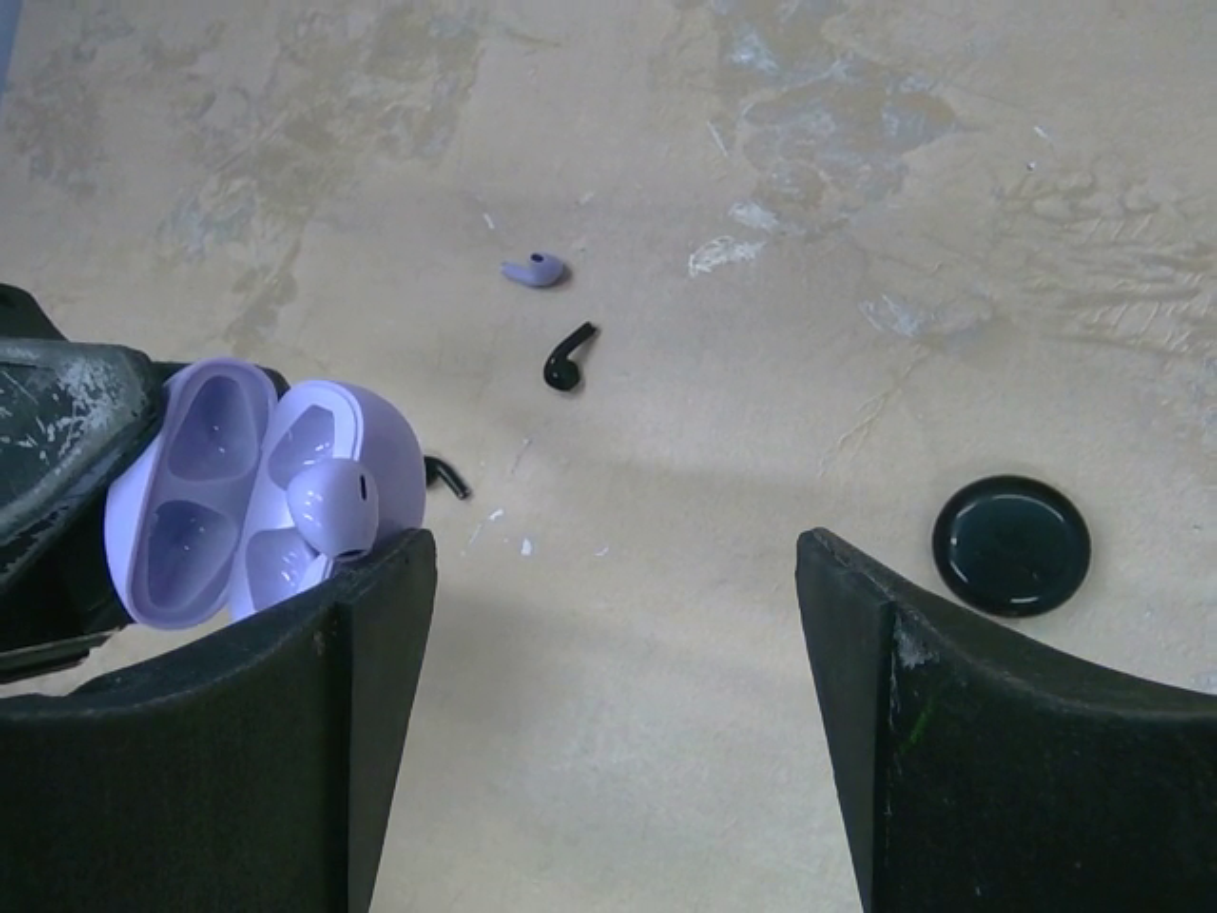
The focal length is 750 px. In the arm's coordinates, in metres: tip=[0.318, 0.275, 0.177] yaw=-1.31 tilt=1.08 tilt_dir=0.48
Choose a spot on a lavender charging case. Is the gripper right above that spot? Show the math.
Lavender charging case: at (200, 531)
Going straight down, the gripper lands at: (772, 557)
Offset right in the picture: about -0.061 m
Offset up in the picture: about 0.002 m
Picture right, in the arm's axes = (cos(yaw), sin(yaw)) = (cos(-1.31), sin(-1.31)) = (0.258, -0.966)
Picture up, in the arm's axes = (-sin(yaw), cos(yaw)) = (0.966, 0.258)
Move = offset right * picture right + offset up * picture up = -0.061 * (0.258, -0.966) + 0.002 * (0.966, 0.258) = (-0.014, 0.059) m
Target = tip + move = (0.318, 0.275) + (-0.014, 0.059) = (0.304, 0.334) m
Distance to move = sqrt((-0.014)^2 + 0.059^2) = 0.061 m
Lined up (within 0.02 m)? 0.061 >= 0.02, so no
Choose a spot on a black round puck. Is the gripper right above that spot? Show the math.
Black round puck: at (1012, 541)
Going straight down, the gripper lands at: (772, 557)
Offset right in the picture: about 0.084 m
Offset up in the picture: about 0.004 m
Picture right, in the arm's axes = (cos(yaw), sin(yaw)) = (cos(-1.31), sin(-1.31)) = (0.258, -0.966)
Picture up, in the arm's axes = (-sin(yaw), cos(yaw)) = (0.966, 0.258)
Move = offset right * picture right + offset up * picture up = 0.084 * (0.258, -0.966) + 0.004 * (0.966, 0.258) = (0.026, -0.080) m
Target = tip + move = (0.318, 0.275) + (0.026, -0.080) = (0.344, 0.195) m
Distance to move = sqrt(0.026^2 + (-0.080)^2) = 0.084 m
Lined up (within 0.02 m)? 0.084 >= 0.02, so no
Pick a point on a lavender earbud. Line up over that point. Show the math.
Lavender earbud: at (542, 271)
Going straight down, the gripper lands at: (772, 557)
Offset right in the picture: about -0.096 m
Offset up in the picture: about 0.127 m
Picture right, in the arm's axes = (cos(yaw), sin(yaw)) = (cos(-1.31), sin(-1.31)) = (0.258, -0.966)
Picture up, in the arm's axes = (-sin(yaw), cos(yaw)) = (0.966, 0.258)
Move = offset right * picture right + offset up * picture up = -0.096 * (0.258, -0.966) + 0.127 * (0.966, 0.258) = (0.098, 0.126) m
Target = tip + move = (0.318, 0.275) + (0.098, 0.126) = (0.416, 0.401) m
Distance to move = sqrt(0.098^2 + 0.126^2) = 0.160 m
Lined up already (within 0.02 m)? 0.160 >= 0.02, so no
